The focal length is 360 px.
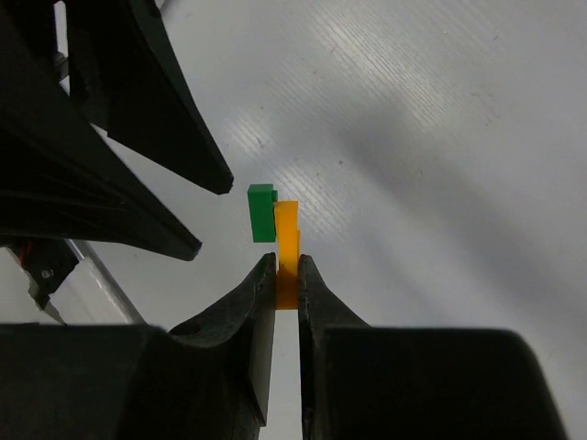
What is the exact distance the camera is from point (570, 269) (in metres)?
0.248

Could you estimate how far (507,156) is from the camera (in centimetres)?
25.4

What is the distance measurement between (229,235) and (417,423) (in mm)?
327

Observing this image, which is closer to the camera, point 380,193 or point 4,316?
point 380,193

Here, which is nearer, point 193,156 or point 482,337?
point 482,337

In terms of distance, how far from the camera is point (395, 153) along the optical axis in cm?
28.2

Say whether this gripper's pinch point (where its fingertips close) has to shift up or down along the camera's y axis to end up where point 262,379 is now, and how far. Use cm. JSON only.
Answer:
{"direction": "down", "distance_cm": 2.9}

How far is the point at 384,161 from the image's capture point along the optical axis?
0.938 feet

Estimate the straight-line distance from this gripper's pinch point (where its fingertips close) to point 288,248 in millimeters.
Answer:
16

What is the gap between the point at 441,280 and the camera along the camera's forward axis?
0.280m

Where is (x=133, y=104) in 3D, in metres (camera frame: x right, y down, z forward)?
(-0.068, -0.046, 0.145)

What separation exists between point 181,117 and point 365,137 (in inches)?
7.02

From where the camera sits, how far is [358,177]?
0.295 m

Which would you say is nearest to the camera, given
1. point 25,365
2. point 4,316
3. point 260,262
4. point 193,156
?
point 25,365

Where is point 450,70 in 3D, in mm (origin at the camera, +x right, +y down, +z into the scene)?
(110, -108, 261)

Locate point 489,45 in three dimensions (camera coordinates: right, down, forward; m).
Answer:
(0.133, -0.122, 0.251)

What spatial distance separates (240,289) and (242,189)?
0.782 feet

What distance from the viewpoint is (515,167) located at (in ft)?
0.831

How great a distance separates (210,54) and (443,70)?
0.675ft

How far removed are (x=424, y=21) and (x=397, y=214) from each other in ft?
0.475

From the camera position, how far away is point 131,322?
40.5cm

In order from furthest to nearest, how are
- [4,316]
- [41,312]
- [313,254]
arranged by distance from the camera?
[4,316] > [41,312] > [313,254]

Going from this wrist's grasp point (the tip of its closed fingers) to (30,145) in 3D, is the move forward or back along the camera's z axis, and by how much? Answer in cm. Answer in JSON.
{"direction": "back", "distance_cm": 5.8}

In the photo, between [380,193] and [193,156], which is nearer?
[193,156]

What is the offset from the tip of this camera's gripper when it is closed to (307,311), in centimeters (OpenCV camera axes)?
(0.7, 0.4, -6.2)

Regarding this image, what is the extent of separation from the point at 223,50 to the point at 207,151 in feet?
0.710

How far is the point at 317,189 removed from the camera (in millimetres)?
309
